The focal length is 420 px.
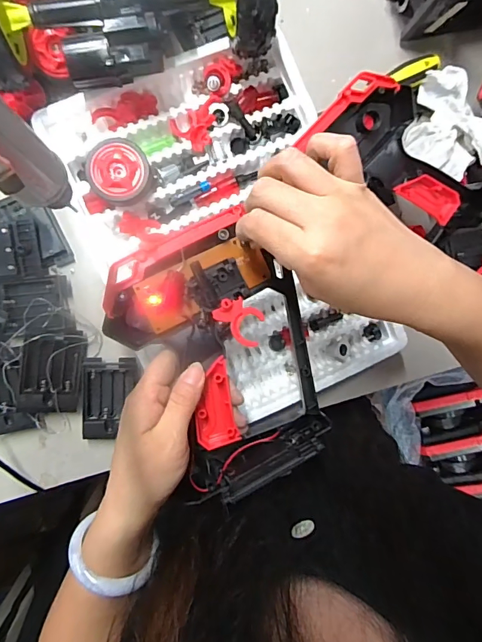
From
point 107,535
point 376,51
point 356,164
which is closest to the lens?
point 356,164

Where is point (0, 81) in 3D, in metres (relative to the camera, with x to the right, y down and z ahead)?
(-0.189, -0.188, 0.326)

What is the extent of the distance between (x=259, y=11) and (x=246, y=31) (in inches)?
0.65

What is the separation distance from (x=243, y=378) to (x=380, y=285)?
206 mm

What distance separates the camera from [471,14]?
0.423 m

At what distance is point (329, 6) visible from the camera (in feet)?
1.455

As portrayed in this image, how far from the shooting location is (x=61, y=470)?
430mm

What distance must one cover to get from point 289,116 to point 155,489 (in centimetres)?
35.9

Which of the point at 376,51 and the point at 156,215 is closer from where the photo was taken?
the point at 156,215

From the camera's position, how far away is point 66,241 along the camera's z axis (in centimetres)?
42.0

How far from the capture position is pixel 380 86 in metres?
0.367

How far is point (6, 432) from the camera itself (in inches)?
16.31

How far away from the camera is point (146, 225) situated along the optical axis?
0.404 metres

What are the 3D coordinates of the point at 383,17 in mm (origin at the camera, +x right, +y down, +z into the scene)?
(153, -328, 448)

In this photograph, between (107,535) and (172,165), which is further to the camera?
(172,165)

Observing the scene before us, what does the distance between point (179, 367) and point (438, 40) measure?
44.6cm

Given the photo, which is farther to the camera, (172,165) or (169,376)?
(172,165)

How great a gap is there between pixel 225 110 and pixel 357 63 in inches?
6.97

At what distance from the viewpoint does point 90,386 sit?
0.425 meters

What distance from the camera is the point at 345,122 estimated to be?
0.387 m

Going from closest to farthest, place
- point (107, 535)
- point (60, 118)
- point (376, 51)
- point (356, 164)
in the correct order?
1. point (356, 164)
2. point (107, 535)
3. point (60, 118)
4. point (376, 51)

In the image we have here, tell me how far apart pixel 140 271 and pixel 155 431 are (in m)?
0.115

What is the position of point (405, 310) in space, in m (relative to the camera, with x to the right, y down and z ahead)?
(0.101, -0.006, 0.255)
